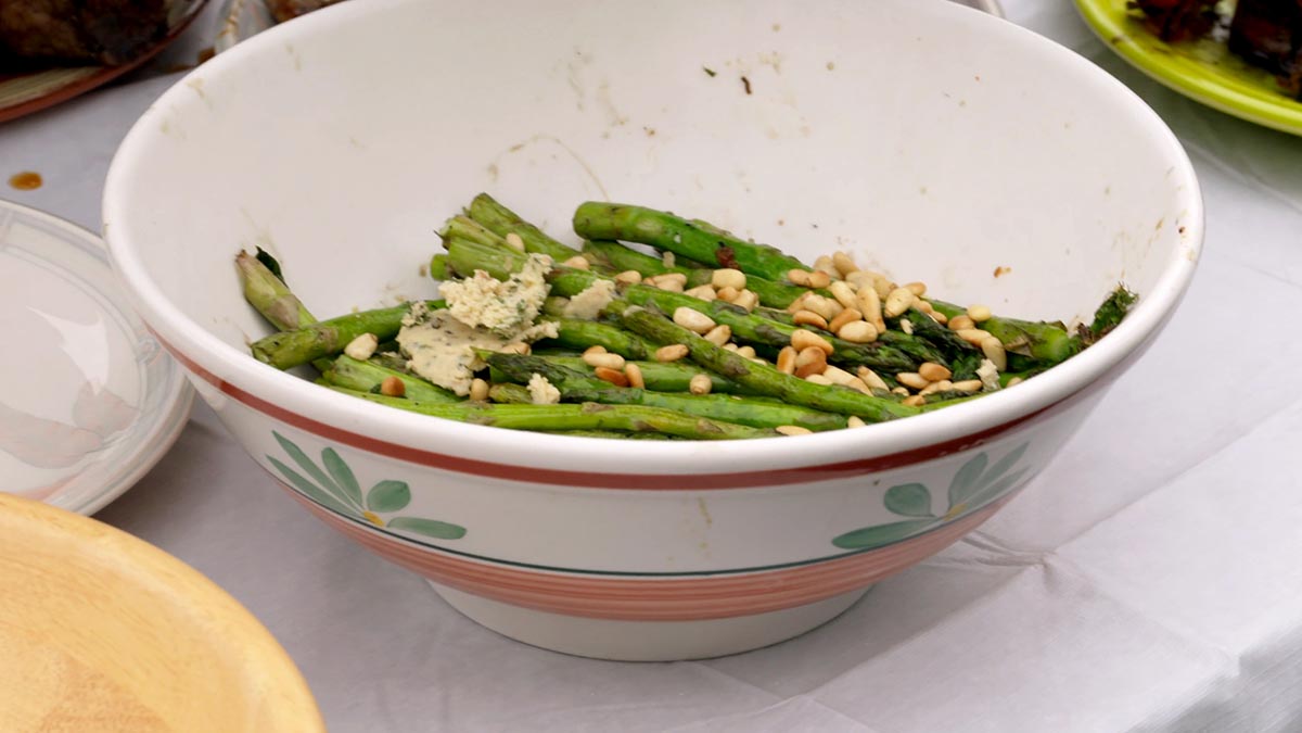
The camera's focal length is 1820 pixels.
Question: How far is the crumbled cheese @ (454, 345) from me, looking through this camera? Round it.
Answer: 0.53 m.

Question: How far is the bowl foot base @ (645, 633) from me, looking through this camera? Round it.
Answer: 0.47 m.

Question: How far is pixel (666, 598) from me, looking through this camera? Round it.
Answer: 0.43 m.

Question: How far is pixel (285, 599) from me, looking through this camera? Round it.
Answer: 0.50 m.

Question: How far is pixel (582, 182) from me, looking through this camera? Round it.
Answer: 0.63 m.

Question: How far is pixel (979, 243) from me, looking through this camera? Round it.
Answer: 0.58 m.

